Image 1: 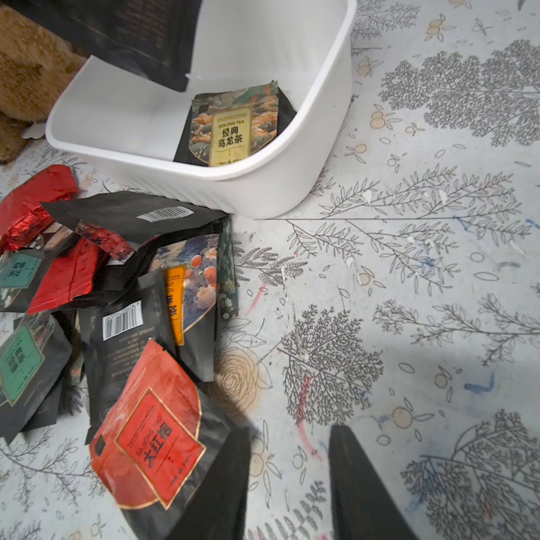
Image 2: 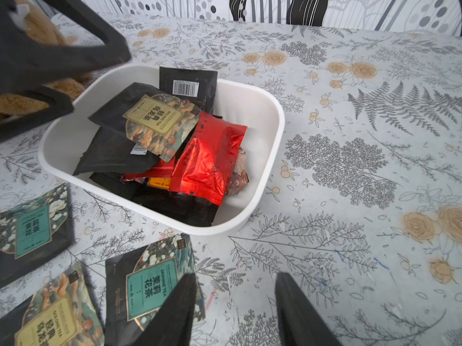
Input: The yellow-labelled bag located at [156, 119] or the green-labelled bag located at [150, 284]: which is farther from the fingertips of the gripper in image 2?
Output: the yellow-labelled bag
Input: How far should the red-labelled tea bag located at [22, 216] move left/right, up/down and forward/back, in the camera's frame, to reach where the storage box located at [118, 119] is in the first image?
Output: right by 0.087m, up by 0.092m, forward by 0.010m
